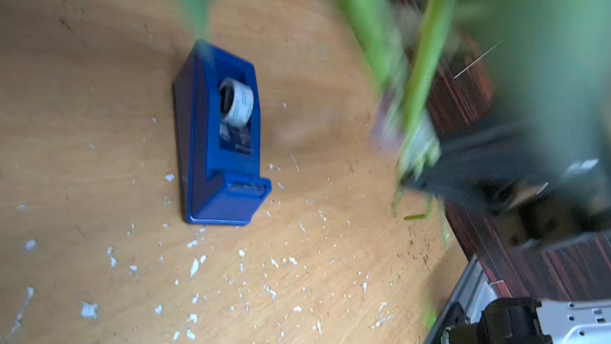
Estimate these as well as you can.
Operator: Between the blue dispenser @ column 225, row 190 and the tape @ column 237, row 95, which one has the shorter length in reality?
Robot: the tape
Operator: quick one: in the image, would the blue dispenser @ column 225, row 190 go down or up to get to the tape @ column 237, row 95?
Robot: up
